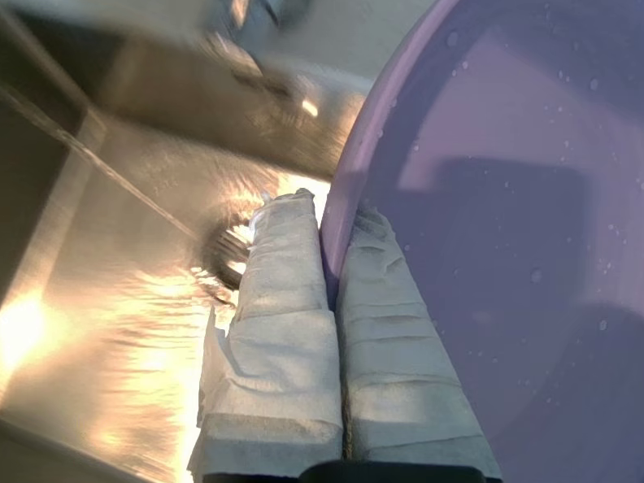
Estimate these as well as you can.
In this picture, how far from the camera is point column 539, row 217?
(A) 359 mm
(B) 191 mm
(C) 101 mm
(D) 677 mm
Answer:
(B) 191 mm
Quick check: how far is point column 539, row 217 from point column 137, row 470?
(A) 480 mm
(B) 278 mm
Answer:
(A) 480 mm
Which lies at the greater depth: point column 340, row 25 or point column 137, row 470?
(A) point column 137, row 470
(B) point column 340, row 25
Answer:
(A) point column 137, row 470
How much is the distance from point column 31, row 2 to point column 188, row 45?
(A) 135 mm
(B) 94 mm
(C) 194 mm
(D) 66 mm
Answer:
(A) 135 mm
